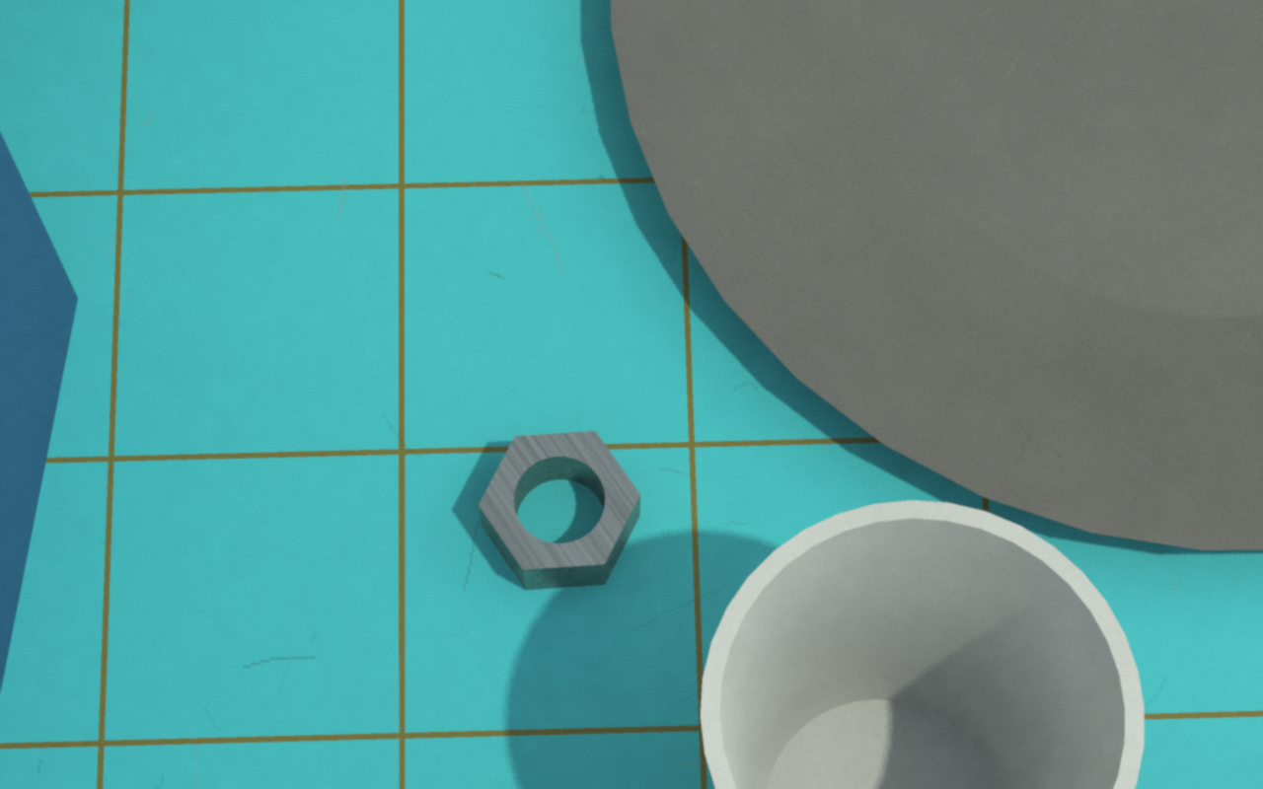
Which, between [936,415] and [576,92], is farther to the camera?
[576,92]

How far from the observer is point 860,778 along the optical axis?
531 mm

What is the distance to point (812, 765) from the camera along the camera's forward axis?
532 millimetres

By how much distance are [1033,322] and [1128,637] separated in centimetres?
6.2

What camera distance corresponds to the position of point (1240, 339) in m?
0.558

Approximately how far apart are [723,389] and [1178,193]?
0.316ft

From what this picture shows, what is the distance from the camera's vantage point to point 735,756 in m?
0.478

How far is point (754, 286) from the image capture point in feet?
1.813

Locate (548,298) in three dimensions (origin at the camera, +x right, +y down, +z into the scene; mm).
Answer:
(-16, -18, 567)

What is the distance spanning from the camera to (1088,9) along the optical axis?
584 millimetres

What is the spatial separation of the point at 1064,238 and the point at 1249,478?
0.198ft

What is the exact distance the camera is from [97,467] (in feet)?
1.821

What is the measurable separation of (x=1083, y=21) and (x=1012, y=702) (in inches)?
5.88

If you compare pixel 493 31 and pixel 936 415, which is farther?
pixel 493 31

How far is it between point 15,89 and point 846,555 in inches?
8.15

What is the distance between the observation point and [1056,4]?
58.4 cm

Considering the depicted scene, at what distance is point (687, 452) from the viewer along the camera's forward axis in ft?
1.825

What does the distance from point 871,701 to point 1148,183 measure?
0.117 meters

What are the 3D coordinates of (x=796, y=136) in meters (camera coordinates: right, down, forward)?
(0.032, -0.050, 0.567)

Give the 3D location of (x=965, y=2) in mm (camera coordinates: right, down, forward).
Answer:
(66, -78, 584)
